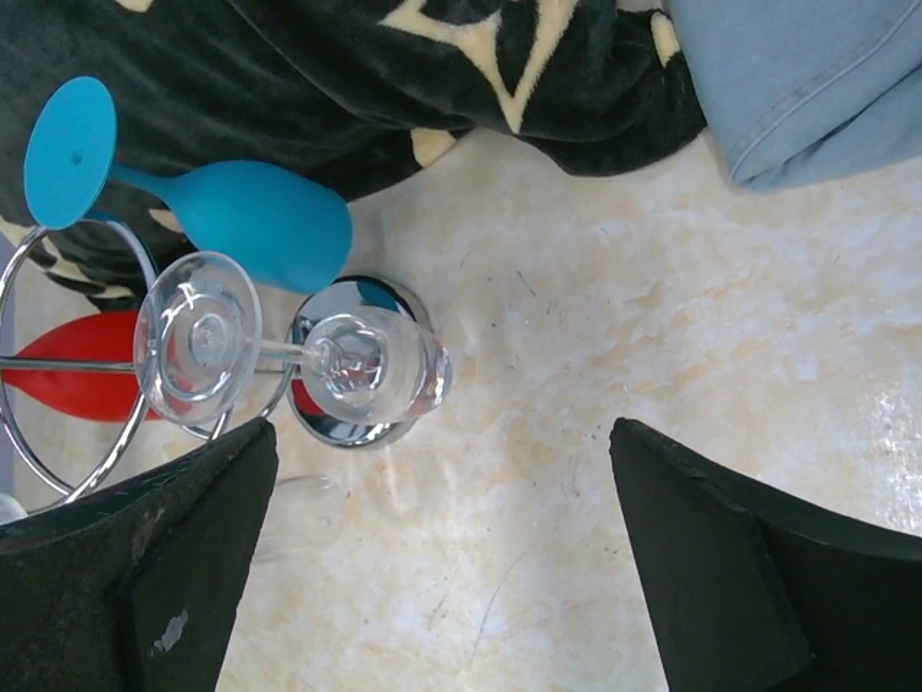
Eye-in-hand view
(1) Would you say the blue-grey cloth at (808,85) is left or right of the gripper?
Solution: right
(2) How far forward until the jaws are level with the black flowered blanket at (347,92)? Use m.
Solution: 0.278 m
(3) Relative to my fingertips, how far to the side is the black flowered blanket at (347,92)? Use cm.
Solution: left: 6.8 cm
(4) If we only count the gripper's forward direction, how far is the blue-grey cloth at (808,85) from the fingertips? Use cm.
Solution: 22.2 cm
